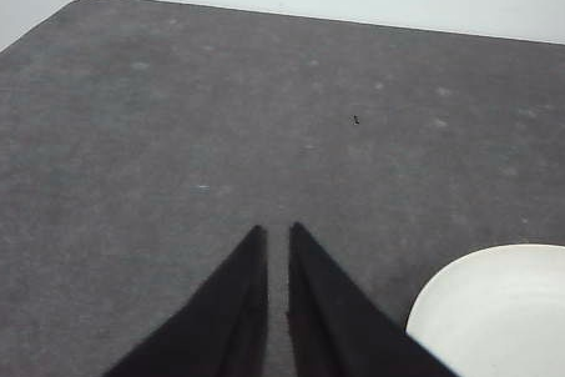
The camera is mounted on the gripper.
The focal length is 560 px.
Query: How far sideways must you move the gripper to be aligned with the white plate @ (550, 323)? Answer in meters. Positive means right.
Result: 0.146
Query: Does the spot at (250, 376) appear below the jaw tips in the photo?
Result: yes
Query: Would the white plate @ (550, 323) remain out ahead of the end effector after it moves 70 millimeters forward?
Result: yes
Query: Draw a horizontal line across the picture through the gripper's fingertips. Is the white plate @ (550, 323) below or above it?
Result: below
